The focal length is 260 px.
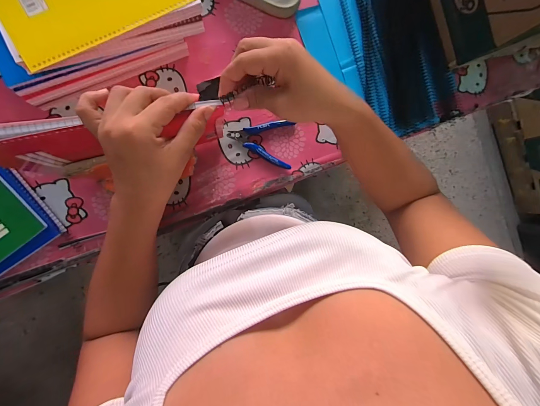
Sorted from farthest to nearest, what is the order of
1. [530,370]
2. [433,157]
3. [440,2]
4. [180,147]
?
1. [433,157]
2. [440,2]
3. [180,147]
4. [530,370]

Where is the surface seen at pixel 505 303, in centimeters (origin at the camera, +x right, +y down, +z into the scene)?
(15.5, 6.6, 17.4)

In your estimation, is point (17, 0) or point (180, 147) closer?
point (180, 147)

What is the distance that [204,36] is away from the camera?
460mm

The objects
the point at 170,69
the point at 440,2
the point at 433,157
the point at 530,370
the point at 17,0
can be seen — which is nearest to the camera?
the point at 530,370

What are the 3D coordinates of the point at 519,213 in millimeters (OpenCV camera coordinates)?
(1531, 65, 1620)

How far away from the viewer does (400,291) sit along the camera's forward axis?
190mm

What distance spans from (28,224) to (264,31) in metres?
0.526

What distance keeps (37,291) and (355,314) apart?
1638 mm

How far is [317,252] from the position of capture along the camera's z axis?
223 millimetres

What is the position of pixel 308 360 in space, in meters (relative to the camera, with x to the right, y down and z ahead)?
(0.025, 0.104, 0.174)

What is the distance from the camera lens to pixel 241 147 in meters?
0.474

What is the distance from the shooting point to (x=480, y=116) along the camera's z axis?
1.528 m

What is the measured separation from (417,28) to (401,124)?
0.610 ft

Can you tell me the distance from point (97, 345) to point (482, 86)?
78.9 centimetres

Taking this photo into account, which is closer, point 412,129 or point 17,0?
point 17,0

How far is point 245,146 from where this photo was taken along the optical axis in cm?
47.5

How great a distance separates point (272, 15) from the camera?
0.481 meters

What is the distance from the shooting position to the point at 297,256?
0.732 feet

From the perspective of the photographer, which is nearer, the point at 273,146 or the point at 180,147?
the point at 180,147

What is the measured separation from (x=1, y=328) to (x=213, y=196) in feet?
4.778

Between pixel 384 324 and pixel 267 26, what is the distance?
506mm

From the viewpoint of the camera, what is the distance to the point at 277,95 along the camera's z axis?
243 millimetres
